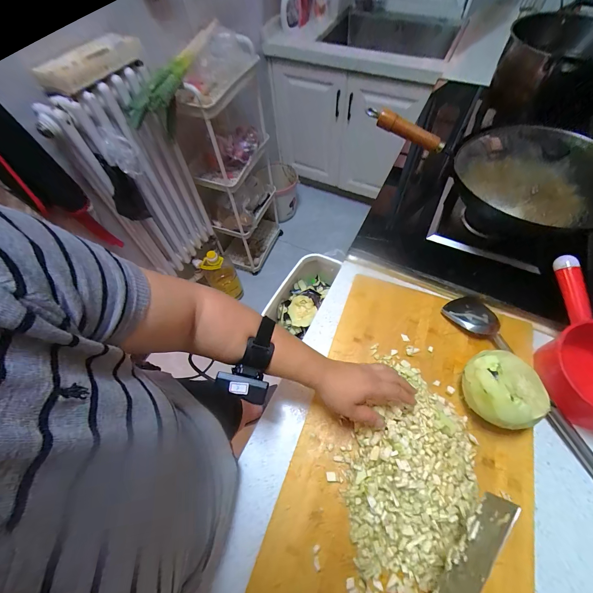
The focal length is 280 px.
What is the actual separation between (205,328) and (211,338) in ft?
0.05

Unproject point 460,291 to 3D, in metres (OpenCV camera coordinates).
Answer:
(0.351, -0.011, 0.596)

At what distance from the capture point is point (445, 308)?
0.56m

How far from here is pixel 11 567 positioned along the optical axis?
149 mm

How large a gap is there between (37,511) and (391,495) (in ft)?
1.31

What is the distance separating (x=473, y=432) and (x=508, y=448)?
0.06 meters

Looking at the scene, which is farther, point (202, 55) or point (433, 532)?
point (202, 55)

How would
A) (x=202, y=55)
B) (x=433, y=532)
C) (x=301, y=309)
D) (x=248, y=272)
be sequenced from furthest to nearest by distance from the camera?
(x=248, y=272) > (x=202, y=55) > (x=301, y=309) > (x=433, y=532)

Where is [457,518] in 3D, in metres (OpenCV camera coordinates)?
(0.221, 0.303, 0.380)

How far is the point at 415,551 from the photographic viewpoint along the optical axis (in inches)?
14.62

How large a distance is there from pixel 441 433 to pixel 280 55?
160.2cm

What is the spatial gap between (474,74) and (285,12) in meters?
0.87

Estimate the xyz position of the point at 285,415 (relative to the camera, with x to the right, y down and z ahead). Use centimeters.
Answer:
(-2.0, 21.2, 49.5)

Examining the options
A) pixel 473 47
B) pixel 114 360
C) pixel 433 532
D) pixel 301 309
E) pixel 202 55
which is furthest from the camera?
pixel 473 47

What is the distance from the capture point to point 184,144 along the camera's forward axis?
1.05 metres

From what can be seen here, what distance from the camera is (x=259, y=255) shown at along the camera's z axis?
1733mm

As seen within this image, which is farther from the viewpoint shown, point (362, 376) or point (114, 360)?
point (362, 376)

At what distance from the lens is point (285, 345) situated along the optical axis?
38.8 cm

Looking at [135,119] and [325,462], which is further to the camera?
[135,119]

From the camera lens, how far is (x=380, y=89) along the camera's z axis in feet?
4.09

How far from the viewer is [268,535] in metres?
0.41

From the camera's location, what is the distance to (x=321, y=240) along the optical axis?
185.8 cm

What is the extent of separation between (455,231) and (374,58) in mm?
938
